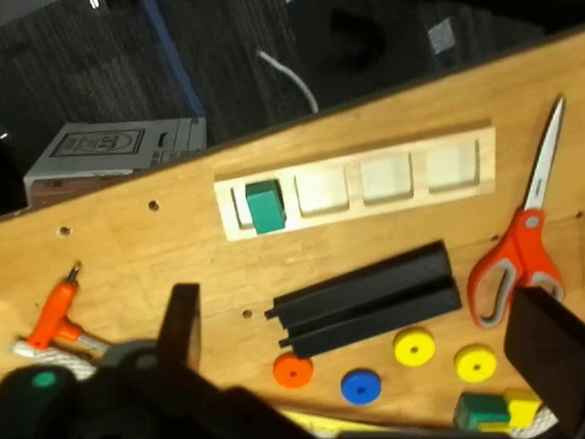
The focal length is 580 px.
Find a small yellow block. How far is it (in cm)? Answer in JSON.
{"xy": [519, 397], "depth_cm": 55.5}
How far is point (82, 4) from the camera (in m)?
1.221
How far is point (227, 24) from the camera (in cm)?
124.2
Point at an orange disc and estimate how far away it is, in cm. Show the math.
Position in the image: (293, 370)
Endpoints: (274, 364), (310, 378)
Size in the image = √((310 − 274)² + (378 − 364)²) = 39 px
True size ≈ 3.7 cm
Distance from the camera = focal length × true size / size in the image = 580 × 3.7 / 39 = 55.0 cm
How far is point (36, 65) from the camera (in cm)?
128.7
